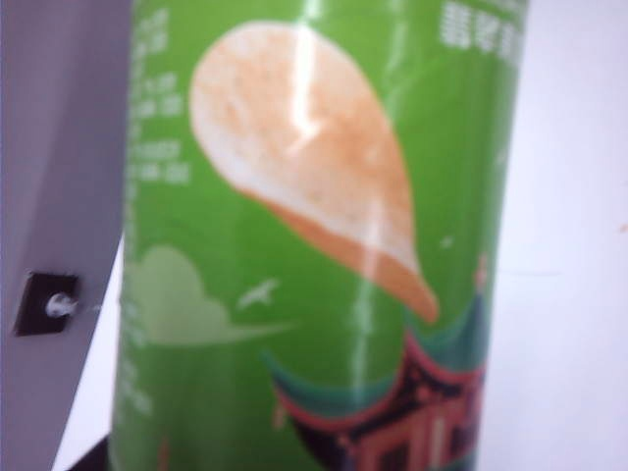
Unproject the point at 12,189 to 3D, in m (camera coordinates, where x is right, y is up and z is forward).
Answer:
(-0.399, 0.060, 0.576)

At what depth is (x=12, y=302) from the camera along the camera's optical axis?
60.7cm

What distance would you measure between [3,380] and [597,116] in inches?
29.33

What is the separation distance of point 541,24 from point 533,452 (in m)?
0.216

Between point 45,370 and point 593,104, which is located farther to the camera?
point 45,370

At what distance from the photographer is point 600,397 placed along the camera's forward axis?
20.4 centimetres

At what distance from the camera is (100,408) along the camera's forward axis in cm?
26.1

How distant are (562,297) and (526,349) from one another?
0.030m

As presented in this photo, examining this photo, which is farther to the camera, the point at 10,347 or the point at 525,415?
the point at 10,347

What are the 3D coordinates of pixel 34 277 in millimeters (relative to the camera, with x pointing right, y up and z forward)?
(-406, -57, 632)

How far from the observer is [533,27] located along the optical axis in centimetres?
23.9

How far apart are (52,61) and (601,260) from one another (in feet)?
2.173

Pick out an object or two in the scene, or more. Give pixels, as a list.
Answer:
- tub (314, 245)

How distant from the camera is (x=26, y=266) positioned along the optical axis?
618mm

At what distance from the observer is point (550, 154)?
0.743 feet

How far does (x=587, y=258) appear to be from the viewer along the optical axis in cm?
21.5

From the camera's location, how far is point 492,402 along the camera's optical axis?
213mm

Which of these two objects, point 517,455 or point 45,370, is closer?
point 517,455
